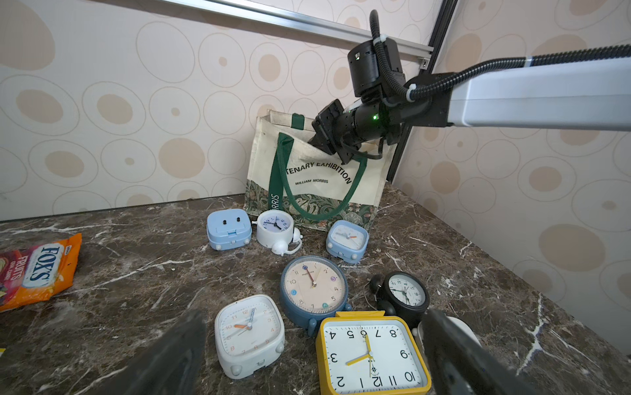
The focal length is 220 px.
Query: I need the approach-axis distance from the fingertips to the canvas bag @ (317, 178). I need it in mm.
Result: 405 mm.
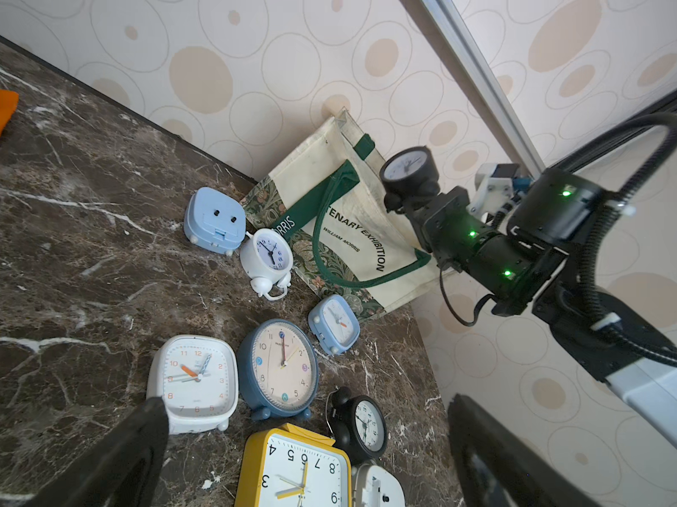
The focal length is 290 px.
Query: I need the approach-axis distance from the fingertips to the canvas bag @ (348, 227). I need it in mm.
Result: 362 mm.
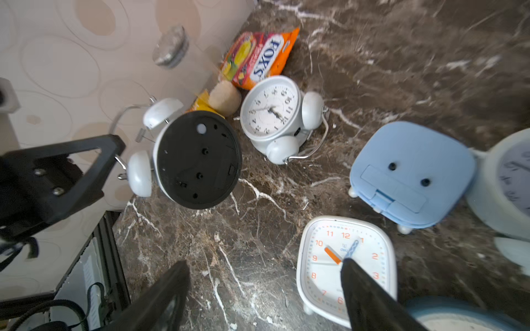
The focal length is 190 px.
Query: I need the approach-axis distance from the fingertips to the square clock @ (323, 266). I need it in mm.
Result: 71 mm.
